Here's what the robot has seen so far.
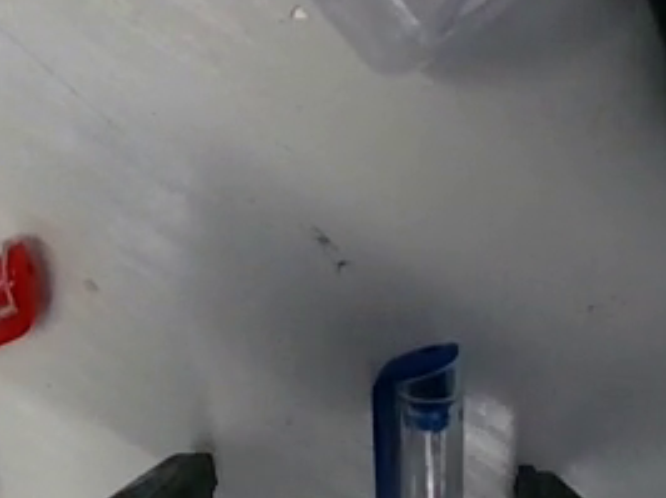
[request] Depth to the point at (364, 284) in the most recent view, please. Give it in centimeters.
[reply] 13.5 cm
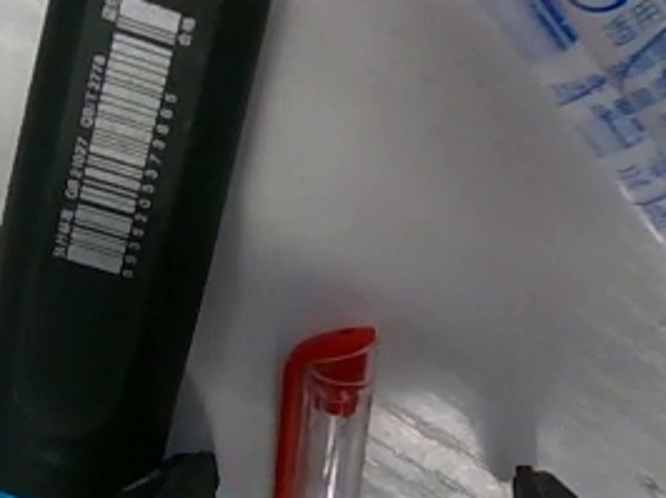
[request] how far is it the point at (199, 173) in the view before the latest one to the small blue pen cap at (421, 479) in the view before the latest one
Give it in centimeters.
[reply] 5.6 cm
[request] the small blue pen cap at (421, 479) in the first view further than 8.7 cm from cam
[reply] Yes
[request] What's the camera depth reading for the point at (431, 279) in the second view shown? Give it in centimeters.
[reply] 13.7 cm
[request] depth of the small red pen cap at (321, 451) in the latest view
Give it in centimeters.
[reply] 14.4 cm
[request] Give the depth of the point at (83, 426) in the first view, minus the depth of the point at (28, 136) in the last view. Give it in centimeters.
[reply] 2.9 cm
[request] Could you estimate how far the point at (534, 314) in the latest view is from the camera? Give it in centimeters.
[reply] 13.9 cm
